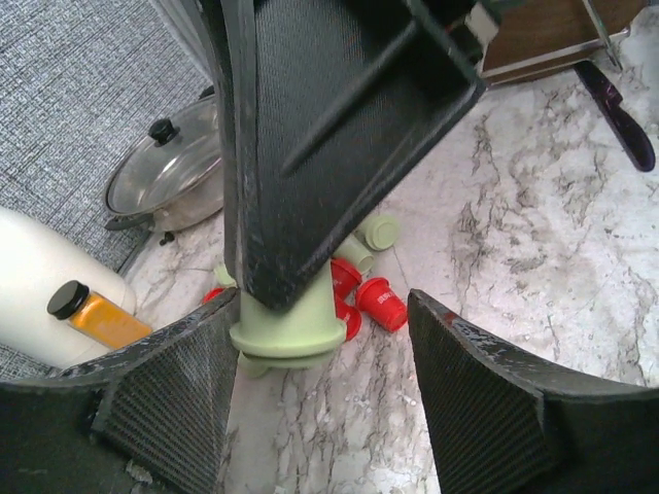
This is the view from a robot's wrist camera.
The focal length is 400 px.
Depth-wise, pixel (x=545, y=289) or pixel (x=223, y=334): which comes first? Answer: pixel (x=223, y=334)
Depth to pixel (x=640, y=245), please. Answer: 30.7 cm
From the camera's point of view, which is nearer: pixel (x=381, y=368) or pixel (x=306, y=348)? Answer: pixel (x=306, y=348)
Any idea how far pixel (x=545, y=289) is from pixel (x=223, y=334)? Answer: 28.2 cm
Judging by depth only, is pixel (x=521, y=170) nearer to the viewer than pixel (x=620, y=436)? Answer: no
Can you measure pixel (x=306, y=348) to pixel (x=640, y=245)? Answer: 31.7 cm
